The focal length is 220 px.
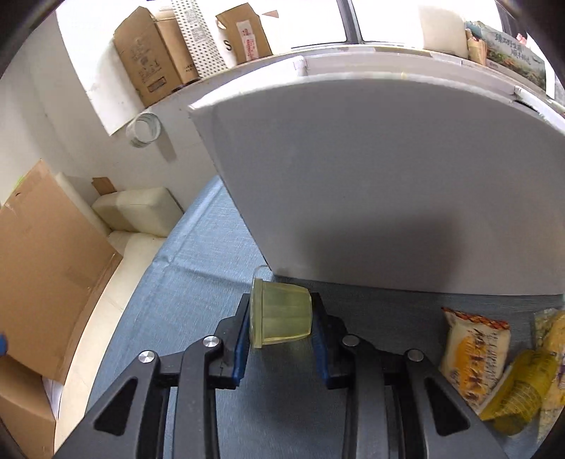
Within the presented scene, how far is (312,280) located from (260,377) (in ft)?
0.232

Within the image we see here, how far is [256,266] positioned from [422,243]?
0.117m

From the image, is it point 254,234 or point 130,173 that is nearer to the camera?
point 254,234

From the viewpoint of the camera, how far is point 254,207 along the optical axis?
100mm

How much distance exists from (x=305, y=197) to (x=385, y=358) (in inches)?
2.86

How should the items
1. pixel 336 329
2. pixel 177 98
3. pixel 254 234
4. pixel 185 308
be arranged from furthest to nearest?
pixel 177 98 > pixel 185 308 > pixel 254 234 > pixel 336 329

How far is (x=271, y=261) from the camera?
5.45 inches

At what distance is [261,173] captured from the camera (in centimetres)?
8.1

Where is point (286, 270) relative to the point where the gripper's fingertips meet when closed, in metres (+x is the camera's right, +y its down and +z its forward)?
(0.005, -0.019, 0.012)

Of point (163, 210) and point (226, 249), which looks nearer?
point (226, 249)

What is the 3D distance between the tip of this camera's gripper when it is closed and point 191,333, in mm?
72

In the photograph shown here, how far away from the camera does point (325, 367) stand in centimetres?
6.9

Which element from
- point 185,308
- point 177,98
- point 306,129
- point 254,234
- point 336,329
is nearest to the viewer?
point 306,129

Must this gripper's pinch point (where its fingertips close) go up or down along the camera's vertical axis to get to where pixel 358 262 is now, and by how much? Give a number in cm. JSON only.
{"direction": "up", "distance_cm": 2.7}

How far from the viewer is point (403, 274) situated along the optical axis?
104 mm

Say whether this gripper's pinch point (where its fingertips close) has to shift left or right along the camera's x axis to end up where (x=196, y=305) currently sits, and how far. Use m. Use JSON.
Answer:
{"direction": "left", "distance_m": 0.064}

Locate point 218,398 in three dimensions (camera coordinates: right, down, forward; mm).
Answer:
(-37, 96, 107)

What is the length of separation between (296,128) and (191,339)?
0.146 m

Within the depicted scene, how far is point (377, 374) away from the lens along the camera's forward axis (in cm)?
5.7

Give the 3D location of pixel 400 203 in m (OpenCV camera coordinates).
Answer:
(0.045, -0.015, 0.070)

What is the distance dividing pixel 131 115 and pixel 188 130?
15.77 inches

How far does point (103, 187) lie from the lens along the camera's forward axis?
2.590ft

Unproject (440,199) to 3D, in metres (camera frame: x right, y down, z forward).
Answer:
(0.058, -0.016, 0.061)

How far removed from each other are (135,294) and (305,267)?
17.2cm

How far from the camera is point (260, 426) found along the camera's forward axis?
0.091 meters

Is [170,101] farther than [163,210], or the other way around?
[163,210]

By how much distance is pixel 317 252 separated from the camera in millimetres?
112
